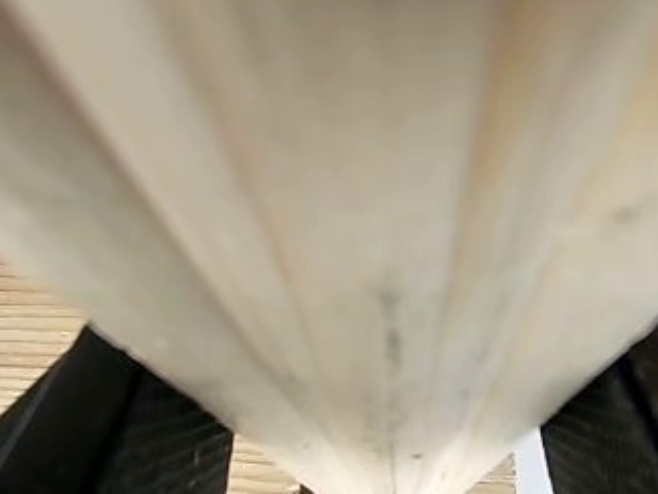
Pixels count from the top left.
**Question:** Give me the range from the camera to the point at (211,438).
[A] 6.3 inches
[B] 3.1 inches
**Answer:** B

**Question:** Give the depth of the point at (543,114) relative to the camera.
[A] 1.2 inches
[B] 1.7 inches
**Answer:** B

**Question:** Guess how far the point at (308,379) is from the lens.
[A] 5.2 inches
[B] 10.8 inches
[C] 1.2 inches
[D] 2.6 inches
**Answer:** D

